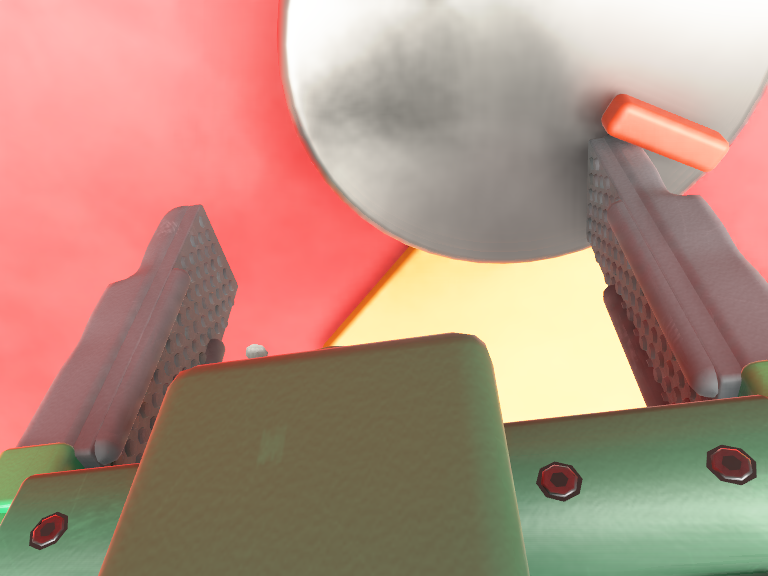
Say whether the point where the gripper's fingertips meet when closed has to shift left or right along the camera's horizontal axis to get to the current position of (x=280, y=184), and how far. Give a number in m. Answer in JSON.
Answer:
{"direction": "left", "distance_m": 0.038}

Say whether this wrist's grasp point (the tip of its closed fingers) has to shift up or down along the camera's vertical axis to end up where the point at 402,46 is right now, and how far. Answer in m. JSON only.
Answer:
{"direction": "up", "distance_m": 0.033}

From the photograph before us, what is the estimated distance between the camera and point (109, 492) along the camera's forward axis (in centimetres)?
7.7

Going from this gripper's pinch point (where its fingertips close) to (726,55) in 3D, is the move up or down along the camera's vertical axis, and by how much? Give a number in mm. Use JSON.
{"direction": "up", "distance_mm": 32}

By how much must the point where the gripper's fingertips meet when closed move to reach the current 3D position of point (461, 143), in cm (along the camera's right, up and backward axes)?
(1.5, 1.6, 1.3)

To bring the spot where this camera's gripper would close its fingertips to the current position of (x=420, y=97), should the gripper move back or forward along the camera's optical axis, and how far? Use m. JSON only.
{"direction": "back", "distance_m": 0.021}

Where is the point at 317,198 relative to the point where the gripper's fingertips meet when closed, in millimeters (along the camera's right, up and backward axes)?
(-26, 12, -49)

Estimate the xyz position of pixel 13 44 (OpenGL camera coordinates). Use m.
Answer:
(-0.106, 0.070, -0.175)

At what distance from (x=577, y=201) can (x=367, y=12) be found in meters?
0.069

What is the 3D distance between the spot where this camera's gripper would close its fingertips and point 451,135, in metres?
0.026

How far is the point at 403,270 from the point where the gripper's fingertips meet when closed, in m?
0.060

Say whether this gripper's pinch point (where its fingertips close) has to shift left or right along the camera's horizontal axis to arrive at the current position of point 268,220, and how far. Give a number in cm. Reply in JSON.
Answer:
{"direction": "left", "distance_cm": 4.4}

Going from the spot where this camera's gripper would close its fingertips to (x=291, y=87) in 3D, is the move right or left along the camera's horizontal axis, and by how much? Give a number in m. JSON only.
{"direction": "left", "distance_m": 0.024}

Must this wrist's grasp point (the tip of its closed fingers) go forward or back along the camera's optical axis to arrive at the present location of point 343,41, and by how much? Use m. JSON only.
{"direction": "back", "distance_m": 0.028}

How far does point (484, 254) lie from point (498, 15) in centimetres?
6.1

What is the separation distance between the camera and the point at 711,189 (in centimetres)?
20.2

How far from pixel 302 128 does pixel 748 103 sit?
10.1 centimetres

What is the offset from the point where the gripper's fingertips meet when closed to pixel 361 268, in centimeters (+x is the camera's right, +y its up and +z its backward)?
(-1.2, -1.1, -6.8)

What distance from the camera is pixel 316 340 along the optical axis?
250mm

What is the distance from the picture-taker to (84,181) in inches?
8.00
